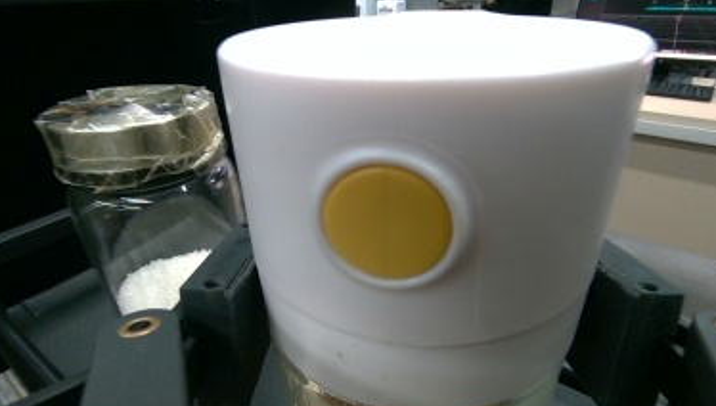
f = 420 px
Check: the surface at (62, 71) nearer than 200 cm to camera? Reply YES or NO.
YES
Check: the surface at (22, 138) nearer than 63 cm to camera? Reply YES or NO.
NO
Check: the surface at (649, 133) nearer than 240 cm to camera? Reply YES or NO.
YES
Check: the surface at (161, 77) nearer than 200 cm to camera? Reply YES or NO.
YES
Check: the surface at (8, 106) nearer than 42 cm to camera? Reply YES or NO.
NO
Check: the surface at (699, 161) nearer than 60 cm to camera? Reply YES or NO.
NO
